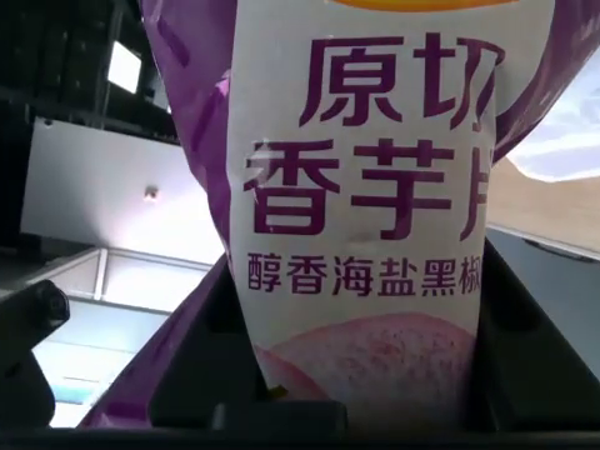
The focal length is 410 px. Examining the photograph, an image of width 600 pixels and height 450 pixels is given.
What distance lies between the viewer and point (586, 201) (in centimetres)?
30.7

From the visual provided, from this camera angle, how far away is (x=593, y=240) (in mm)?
297

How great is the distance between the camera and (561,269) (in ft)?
4.82

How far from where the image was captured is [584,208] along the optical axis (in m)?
0.31
